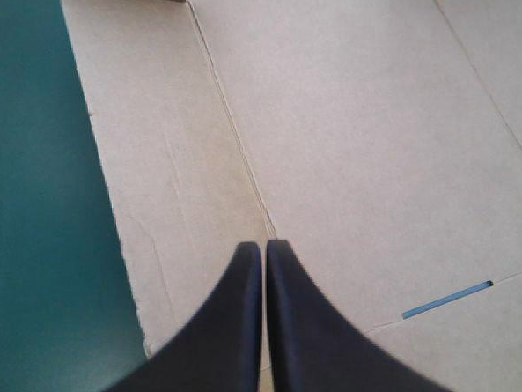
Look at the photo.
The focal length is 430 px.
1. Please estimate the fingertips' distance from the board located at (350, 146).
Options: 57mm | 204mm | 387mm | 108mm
204mm
